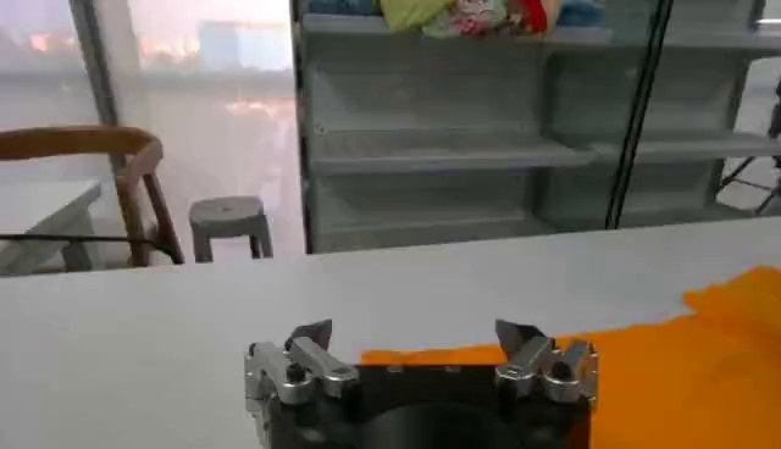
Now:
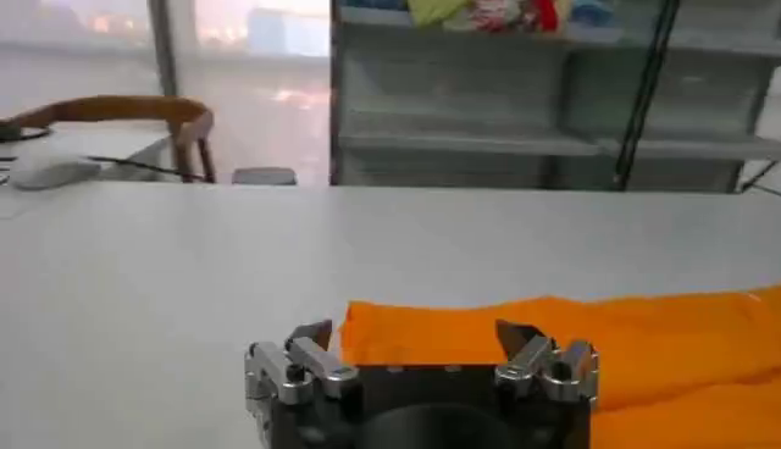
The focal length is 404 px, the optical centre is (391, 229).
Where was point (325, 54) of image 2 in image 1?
[287, 68]
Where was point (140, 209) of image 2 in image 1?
[33, 327]
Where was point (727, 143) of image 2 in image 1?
[717, 141]
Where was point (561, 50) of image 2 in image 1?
[543, 52]
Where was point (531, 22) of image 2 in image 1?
[519, 24]
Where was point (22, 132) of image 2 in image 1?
out of view
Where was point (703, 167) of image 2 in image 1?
[691, 166]
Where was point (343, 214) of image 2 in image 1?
[344, 303]
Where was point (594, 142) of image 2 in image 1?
[587, 148]
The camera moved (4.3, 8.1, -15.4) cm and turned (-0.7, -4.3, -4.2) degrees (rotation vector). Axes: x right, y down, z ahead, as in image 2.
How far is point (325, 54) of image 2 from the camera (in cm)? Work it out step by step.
In image 1: (287, 68)
Lens distortion: small
Without the rotation = (287, 68) rotated by (0.7, 4.3, 4.2) degrees = (330, 59)
Parallax in x = 330 - 325 = 5 px, too small to triangulate
Estimated depth ≈ 168.6 cm
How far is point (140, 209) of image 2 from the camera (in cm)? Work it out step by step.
In image 1: (33, 327)
Lens distortion: small
Without the rotation = (33, 327) rotated by (0.7, 4.3, 4.2) degrees = (79, 292)
Parallax in y = 292 - 209 = 83 px
Pixels from centre = 292 - 229 = 63 px
Depth = (focal length · move down - pixels from centre · move ahead) / parallax = (404 · 8.1 - 63 · (-15.4)) / 83 = (3272.4 - (-970.2)) / 83 = 4242.6 / 83 = 51.1 cm
